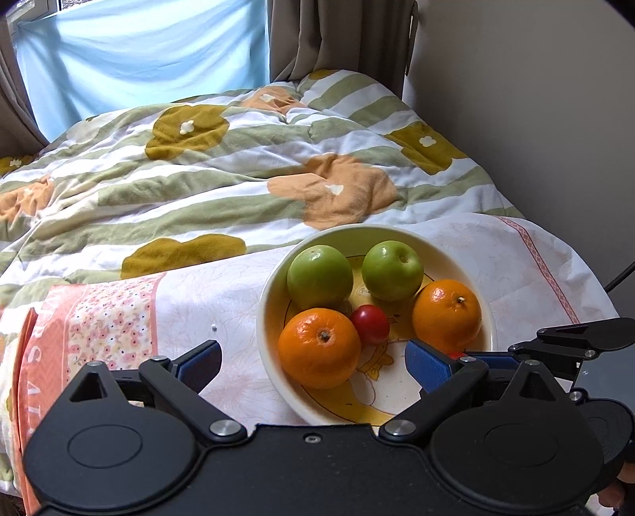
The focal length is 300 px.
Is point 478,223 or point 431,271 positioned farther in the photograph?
point 478,223

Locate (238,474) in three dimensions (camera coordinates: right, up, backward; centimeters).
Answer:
(-1.5, -3.9, -4.7)

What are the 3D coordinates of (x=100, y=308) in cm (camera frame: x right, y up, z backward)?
(-22.1, -3.4, -24.9)

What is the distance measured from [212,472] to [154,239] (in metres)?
0.59

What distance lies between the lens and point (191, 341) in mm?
238

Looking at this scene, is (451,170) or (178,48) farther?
(178,48)

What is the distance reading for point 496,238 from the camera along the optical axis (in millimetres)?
335

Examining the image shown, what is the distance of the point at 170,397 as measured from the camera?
0.07 metres

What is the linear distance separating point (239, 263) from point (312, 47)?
0.99 m

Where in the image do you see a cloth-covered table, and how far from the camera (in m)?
(516,270), 0.306 m

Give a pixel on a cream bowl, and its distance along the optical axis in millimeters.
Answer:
(274,274), 238 millimeters

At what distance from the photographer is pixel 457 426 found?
0.06 meters

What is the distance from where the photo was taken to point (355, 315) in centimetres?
22.8

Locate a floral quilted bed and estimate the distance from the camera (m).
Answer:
[238,167], 0.665 m

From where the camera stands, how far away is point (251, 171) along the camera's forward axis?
0.66 meters

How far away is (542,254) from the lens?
0.32 meters

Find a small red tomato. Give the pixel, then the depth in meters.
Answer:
[370,324], 0.223 meters

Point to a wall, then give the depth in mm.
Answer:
[536, 99], 577 mm

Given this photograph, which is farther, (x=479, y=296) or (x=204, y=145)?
(x=204, y=145)

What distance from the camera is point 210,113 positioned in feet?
2.36

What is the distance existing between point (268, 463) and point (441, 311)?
0.625 ft

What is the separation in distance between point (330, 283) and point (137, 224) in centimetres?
54.4
